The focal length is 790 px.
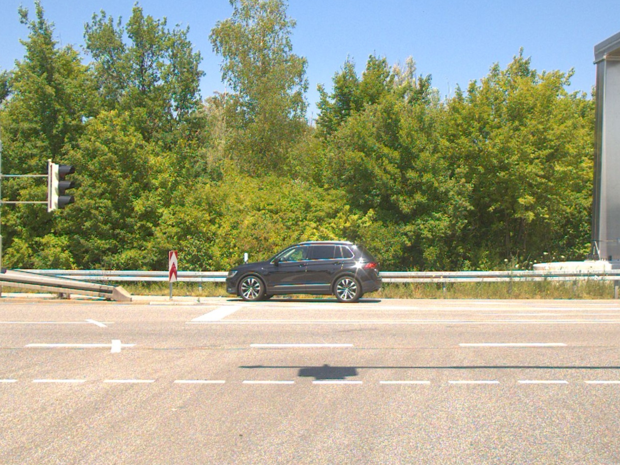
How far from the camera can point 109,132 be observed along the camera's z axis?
2947 centimetres

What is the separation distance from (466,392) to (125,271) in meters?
23.0

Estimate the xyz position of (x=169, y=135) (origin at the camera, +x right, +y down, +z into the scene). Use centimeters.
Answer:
(-590, -387, 3346)

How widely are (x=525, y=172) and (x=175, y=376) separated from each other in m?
19.6

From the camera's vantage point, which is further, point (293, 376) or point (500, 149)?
point (500, 149)

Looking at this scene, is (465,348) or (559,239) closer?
(465,348)

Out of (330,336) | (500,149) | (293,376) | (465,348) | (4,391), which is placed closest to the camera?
(4,391)

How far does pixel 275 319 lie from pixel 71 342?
4689 mm

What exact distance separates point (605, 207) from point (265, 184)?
14.2 m

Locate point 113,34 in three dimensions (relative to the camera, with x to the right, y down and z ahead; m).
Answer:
(-8.36, -8.06, 33.82)

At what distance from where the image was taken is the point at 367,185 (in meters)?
27.2

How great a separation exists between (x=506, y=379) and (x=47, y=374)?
482 cm

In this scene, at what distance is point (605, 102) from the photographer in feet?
86.4

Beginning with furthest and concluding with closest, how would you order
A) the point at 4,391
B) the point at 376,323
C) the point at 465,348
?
the point at 376,323
the point at 465,348
the point at 4,391

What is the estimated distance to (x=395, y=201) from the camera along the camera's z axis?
26.6 m

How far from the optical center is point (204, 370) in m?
8.79

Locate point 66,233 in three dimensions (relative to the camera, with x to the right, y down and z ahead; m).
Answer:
(-9.36, 0.03, 30.72)

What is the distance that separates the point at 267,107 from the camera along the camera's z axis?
36.3 metres

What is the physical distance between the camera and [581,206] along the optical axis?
32.4 meters

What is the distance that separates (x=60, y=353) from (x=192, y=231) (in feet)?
59.8

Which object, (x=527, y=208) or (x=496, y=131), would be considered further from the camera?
(x=527, y=208)

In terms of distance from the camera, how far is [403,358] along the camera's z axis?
31.5 ft

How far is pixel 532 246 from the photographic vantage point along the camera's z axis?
29.2 meters
